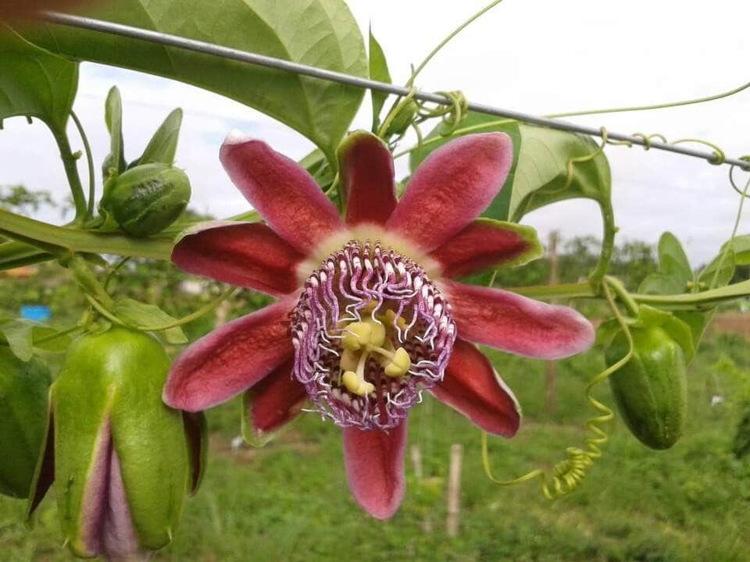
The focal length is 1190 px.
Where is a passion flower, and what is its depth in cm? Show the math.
Pixel: (367, 300)
Edges: (180, 357), (576, 313)
Size in the image = √((576 - 180)² + (357 - 313)²) = 398 px
Real size ≈ 9.8 cm
Distance from the camera = focal length × real size / size in the image = 1190 × 9.8 / 398 = 29.3 cm
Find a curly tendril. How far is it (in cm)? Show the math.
Pixel: (591, 445)
Edges: (543, 493), (616, 287)
Size in the image = √((616 - 543)² + (493 - 287)²) = 219 px
Real size ≈ 6.7 cm
Distance from the camera = focal length × real size / size in the image = 1190 × 6.7 / 219 = 36.4 cm
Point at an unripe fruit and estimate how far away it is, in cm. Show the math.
Pixel: (650, 385)
Edges: (639, 328), (662, 448)
Size in the image = √((662 - 639)² + (448 - 328)²) = 122 px
Real size ≈ 3.6 cm
Distance from the camera = focal length × real size / size in the image = 1190 × 3.6 / 122 = 35.1 cm
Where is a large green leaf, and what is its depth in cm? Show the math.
Pixel: (537, 168)
Edges: (412, 152), (611, 180)
Size in the image = √((611 - 412)² + (180 - 152)²) = 201 px
Real size ≈ 5.7 cm
Distance from the camera = focal length × real size / size in the image = 1190 × 5.7 / 201 = 33.7 cm
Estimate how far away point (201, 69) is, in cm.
29.7
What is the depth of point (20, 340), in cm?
31.0
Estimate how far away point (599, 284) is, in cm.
36.2
